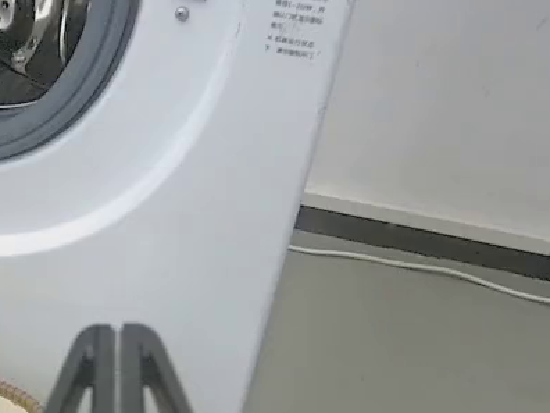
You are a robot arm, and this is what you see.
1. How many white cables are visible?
There is one white cable.
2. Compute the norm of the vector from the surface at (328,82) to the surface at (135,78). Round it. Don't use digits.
Thirteen centimetres
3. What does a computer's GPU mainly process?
Graphics and parallel computations
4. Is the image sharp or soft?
Fairly soft and slightly blurry
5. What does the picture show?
A tilted close view of part of a white front-loading washing machine beside a pale wall, with a white cable running along the grey floor and gripper fingers at the bottom.
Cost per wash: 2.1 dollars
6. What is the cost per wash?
2.1 dollars
